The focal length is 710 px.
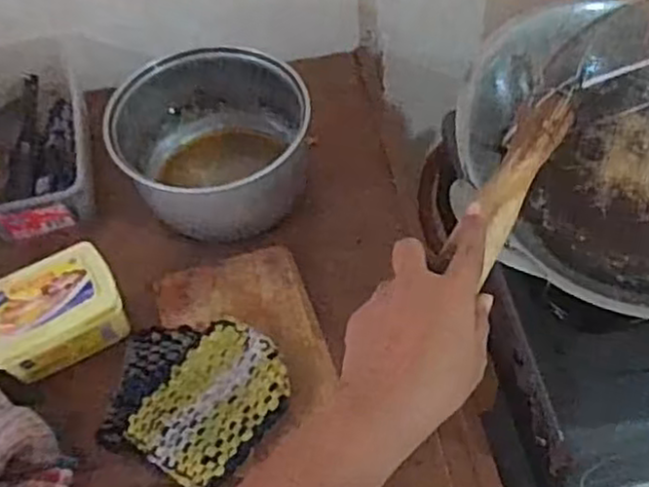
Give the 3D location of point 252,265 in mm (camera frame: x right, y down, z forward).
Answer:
(-70, 28, 759)

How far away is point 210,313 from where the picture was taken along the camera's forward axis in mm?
743

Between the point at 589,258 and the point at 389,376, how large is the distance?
32.2 cm

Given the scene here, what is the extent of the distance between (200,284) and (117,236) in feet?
0.384

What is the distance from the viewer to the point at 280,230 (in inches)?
31.23

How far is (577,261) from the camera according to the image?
58.6cm

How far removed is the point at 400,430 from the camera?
13.14 inches

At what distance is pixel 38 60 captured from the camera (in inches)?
37.58

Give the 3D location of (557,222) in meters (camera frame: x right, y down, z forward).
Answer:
(0.208, -0.016, 0.609)

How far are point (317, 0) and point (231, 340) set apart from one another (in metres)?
0.469

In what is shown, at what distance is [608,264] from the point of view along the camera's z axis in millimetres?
581

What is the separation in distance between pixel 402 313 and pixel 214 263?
0.435m

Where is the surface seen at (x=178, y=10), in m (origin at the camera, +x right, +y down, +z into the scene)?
(-0.166, -0.270, 0.924)

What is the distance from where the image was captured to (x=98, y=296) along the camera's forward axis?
27.85 inches

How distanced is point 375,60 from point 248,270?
40.2 cm

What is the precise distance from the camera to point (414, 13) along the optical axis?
37.49 inches

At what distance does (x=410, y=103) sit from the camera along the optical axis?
3.445 ft
